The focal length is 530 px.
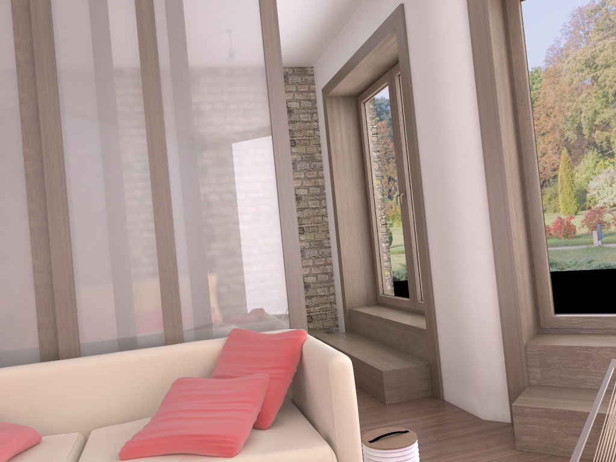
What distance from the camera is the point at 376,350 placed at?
15.0ft

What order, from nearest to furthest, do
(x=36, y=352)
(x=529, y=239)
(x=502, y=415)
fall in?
(x=36, y=352)
(x=502, y=415)
(x=529, y=239)

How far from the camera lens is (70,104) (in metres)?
2.88

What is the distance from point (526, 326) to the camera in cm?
325

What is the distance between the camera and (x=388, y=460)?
218 centimetres

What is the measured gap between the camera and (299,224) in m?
6.04

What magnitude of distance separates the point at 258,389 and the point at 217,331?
2.49ft

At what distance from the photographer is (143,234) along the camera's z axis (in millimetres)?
2939

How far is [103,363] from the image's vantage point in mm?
2570

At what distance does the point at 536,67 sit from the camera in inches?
135

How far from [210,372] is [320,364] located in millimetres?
765

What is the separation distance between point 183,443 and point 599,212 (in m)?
2.73

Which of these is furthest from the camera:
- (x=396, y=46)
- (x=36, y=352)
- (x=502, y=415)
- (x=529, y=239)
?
(x=396, y=46)

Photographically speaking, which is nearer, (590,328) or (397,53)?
(590,328)

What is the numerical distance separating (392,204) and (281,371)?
3.09 meters

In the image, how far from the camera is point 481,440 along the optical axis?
9.88 ft

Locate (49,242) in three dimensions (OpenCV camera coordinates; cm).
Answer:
(-138, 6, 285)

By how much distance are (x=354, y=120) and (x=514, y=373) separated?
3405 mm

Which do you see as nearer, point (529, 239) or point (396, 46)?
point (529, 239)

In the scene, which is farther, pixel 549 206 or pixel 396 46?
pixel 396 46

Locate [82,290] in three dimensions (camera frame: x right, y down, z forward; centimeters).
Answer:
(-120, 32, 285)

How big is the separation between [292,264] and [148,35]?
1508 millimetres

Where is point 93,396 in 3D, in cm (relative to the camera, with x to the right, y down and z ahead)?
(-102, 79, 255)
